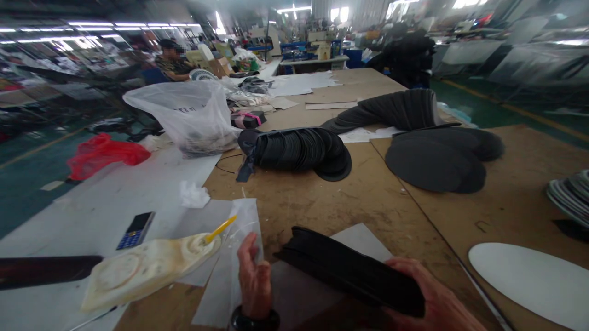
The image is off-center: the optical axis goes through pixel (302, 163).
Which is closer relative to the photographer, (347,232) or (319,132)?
(347,232)

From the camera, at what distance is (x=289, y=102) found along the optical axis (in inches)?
42.37

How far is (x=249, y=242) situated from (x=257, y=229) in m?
0.154

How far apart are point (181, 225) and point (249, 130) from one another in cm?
50.0

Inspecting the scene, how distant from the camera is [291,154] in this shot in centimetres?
48.1

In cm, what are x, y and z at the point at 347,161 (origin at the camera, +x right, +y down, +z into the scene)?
(16.9, -1.0, 54.6)

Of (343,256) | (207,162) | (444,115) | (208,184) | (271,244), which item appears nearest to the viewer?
(343,256)

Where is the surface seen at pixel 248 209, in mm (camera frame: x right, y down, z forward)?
(-173, 192, 456)

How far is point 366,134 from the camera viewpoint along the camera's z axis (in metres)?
0.721

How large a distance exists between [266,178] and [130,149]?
29.32 inches

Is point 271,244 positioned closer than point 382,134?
Yes

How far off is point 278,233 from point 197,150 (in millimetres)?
600

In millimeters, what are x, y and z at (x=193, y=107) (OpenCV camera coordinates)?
(-462, -313, 605)

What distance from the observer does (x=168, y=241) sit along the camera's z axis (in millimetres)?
342

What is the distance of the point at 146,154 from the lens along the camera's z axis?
2.427ft

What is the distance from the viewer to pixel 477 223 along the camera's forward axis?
1.262 feet

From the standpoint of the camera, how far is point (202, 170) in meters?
0.651

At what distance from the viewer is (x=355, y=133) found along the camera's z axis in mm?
733

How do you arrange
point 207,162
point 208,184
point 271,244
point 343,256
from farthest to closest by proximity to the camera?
point 207,162
point 208,184
point 271,244
point 343,256

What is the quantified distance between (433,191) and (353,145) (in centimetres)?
35.7

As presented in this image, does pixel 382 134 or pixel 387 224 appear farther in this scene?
pixel 382 134

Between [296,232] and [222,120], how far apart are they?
60.9cm

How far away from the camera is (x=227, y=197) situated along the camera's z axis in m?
0.508
